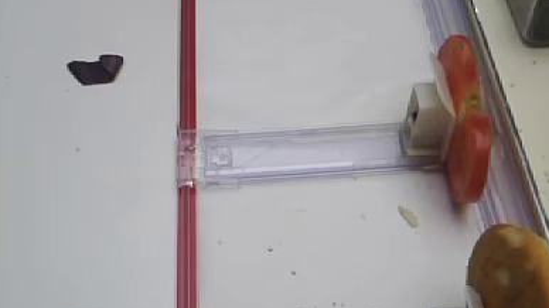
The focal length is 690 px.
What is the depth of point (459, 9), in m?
0.469
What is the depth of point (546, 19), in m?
0.430
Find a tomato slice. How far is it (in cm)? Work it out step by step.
Pixel: (467, 160)
Edge pixels: (462, 203), (474, 112)
Size in pixels = sqrt((474 - 462)**2 + (203 - 112)**2) = 92 px
Real size ~ 4.7 cm
Depth = focal length * real size / size in pixels = 690 * 4.7 / 92 = 35.2 cm
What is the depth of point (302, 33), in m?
0.465
